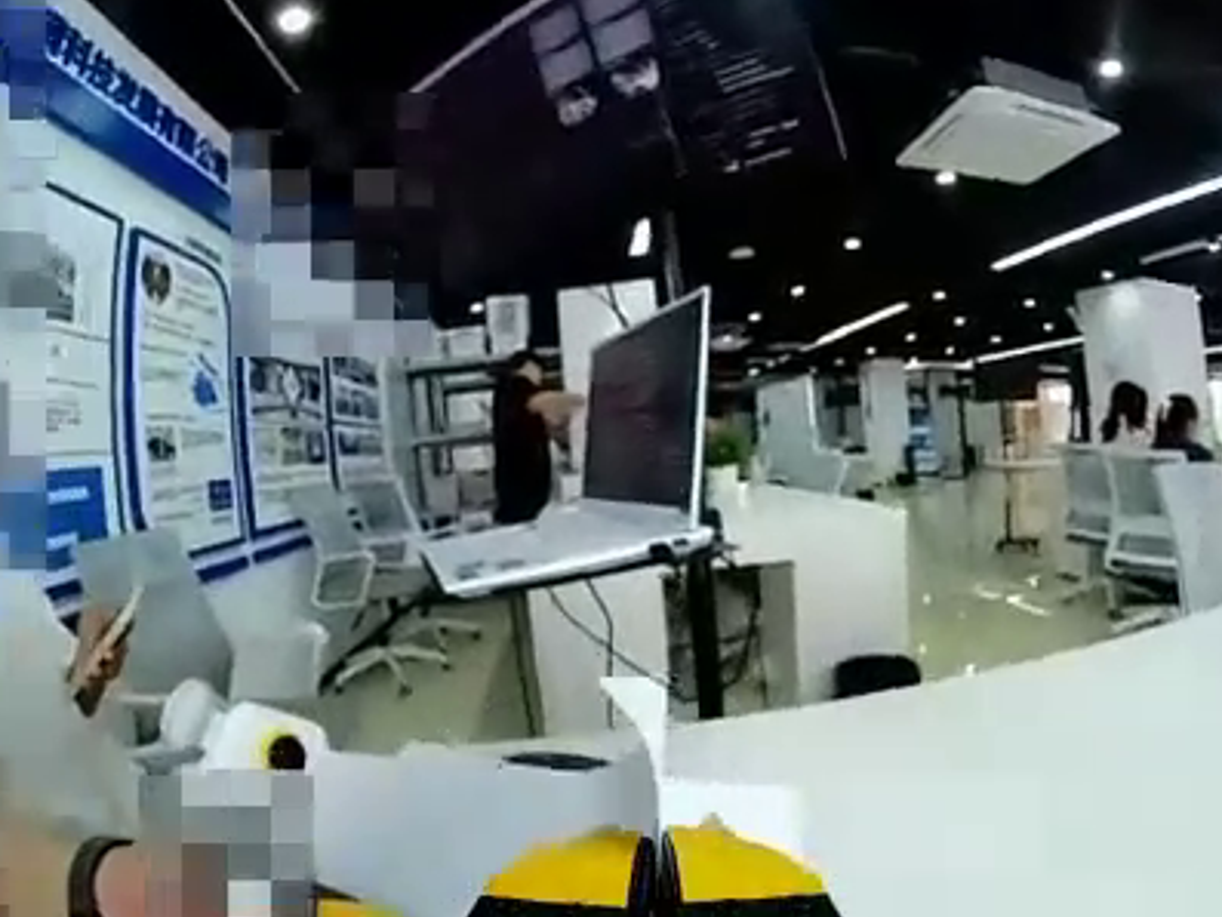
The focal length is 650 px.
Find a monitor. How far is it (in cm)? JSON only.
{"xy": [644, 373], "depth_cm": 73.2}
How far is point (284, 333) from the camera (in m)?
2.588
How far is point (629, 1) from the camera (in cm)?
54.8
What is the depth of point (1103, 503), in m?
2.789
